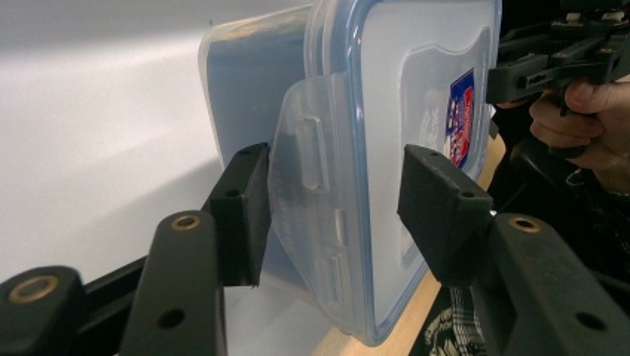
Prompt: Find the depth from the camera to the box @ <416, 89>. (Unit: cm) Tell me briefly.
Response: Maybe 16.0 centimeters.

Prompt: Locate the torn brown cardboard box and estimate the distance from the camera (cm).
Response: I can't spot any torn brown cardboard box.

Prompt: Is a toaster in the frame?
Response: no

